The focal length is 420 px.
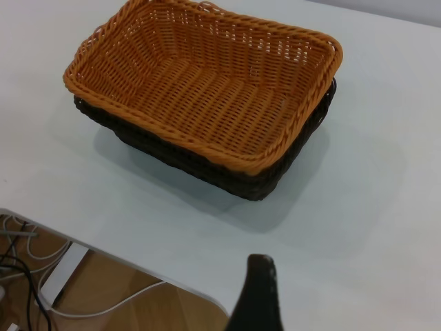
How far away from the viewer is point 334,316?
45.9 centimetres

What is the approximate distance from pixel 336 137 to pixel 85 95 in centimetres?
33.9

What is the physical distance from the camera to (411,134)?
583 millimetres

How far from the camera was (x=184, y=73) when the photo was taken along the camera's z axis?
61.9 cm

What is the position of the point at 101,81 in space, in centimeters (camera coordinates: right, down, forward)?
(-15.5, -11.8, 56.4)

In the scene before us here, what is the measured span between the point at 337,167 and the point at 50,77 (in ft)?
1.622

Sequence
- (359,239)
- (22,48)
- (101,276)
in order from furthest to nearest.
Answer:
1. (101,276)
2. (22,48)
3. (359,239)

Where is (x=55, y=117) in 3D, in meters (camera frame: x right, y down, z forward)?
(-0.253, -0.081, 0.662)

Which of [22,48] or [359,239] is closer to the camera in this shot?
[359,239]

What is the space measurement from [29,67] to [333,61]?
0.530m

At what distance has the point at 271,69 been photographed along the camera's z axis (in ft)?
1.813

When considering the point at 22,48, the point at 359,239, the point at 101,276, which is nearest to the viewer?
the point at 359,239

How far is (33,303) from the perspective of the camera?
4.412 ft

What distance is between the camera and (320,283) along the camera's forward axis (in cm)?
48.1

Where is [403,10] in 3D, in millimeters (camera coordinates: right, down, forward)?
(329, -280, 746)

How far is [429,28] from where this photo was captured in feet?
2.294

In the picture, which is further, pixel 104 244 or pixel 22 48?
pixel 22 48

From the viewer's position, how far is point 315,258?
0.497 meters

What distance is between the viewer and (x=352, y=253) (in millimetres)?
497

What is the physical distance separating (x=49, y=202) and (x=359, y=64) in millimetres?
508

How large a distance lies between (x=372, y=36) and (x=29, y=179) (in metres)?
0.583

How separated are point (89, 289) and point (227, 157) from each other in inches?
42.66

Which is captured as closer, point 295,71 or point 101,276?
point 295,71
